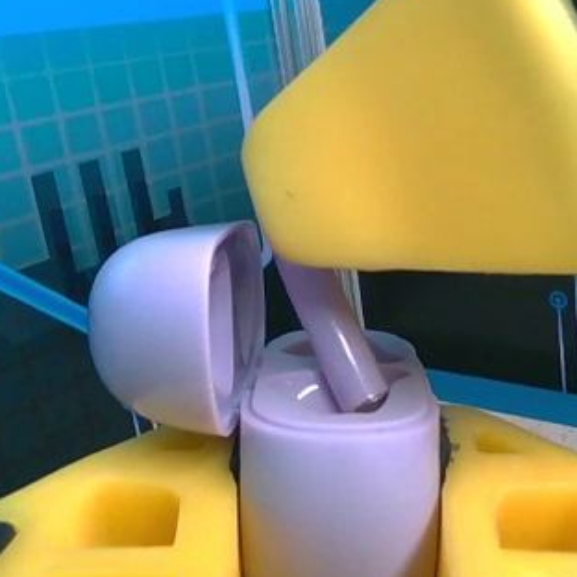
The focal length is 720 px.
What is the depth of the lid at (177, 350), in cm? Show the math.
Physical size ≈ 2.0 cm
Edge pixels: (177, 230), (177, 428)
Size in the image = 428 - 230 = 198 px
Depth = focal length * physical size / size in the image = 720 * 2.0 / 198 = 7.3 cm
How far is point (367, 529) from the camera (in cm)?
6.7
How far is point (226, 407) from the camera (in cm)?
7.2
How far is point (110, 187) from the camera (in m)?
0.607
